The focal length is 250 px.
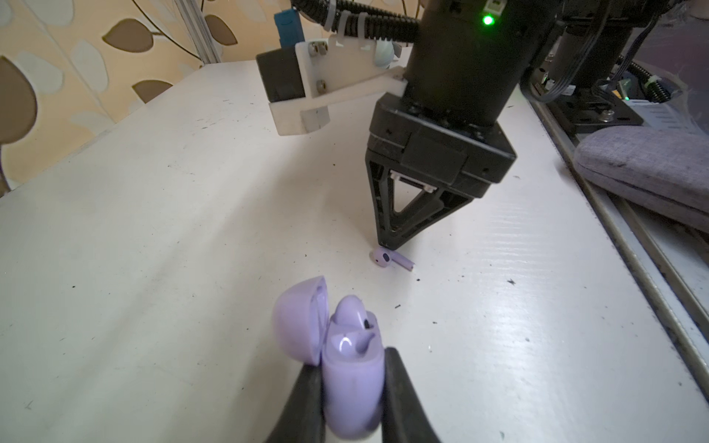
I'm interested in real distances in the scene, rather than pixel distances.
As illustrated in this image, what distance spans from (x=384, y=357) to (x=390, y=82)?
11.7cm

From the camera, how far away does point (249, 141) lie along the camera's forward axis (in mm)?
359

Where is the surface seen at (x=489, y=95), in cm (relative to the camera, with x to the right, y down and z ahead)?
(6.2, -5.4, 11.4)

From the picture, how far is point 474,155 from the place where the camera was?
0.348 feet

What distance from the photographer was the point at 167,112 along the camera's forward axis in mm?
476

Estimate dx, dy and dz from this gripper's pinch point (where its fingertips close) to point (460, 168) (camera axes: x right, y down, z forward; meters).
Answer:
(0.048, -0.072, 0.017)

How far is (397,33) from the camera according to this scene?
13.5cm

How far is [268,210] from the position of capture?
0.843 ft

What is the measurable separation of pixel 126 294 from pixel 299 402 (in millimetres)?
230

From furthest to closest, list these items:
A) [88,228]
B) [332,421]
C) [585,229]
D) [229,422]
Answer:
[88,228]
[585,229]
[229,422]
[332,421]

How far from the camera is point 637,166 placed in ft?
0.622

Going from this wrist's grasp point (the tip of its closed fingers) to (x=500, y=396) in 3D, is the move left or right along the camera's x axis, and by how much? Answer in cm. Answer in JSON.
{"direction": "right", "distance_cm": 8.1}

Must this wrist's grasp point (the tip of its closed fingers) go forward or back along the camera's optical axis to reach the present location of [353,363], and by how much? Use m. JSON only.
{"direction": "back", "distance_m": 0.021}

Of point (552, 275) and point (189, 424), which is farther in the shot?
point (552, 275)

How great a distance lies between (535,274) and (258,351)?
0.660 ft

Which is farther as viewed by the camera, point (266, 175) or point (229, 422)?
point (266, 175)

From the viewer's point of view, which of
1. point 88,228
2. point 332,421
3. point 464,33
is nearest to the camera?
point 332,421

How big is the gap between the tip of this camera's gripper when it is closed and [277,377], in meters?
0.088

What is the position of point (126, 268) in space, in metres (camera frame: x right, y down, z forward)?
(-0.213, 0.042, 0.230)

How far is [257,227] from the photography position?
0.797 feet

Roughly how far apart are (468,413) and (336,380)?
4.15 inches

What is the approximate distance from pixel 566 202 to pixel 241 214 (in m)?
0.307

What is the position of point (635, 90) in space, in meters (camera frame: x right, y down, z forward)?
(0.360, -0.155, 0.317)

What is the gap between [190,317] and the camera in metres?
0.189

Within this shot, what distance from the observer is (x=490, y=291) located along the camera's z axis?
0.572 feet

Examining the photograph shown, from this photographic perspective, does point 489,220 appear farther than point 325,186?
No

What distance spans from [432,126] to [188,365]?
0.204m
